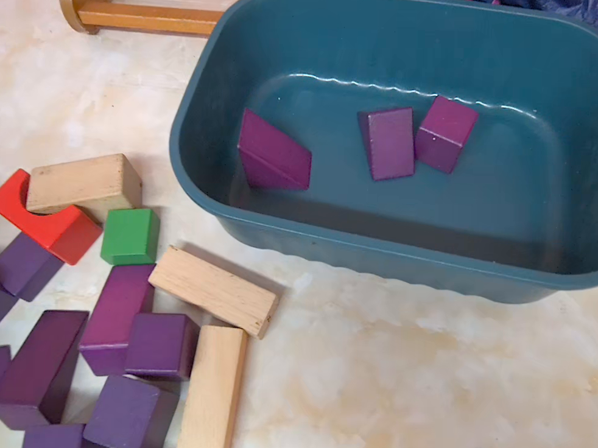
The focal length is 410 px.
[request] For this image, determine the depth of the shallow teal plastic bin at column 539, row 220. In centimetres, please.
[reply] 26.2 centimetres.
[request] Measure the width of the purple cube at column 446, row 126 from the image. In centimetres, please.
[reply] 2.9 centimetres.
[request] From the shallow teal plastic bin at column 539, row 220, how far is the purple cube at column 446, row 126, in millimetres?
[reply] 82 millimetres.
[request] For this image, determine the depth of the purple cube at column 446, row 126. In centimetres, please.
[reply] 26.1 centimetres.
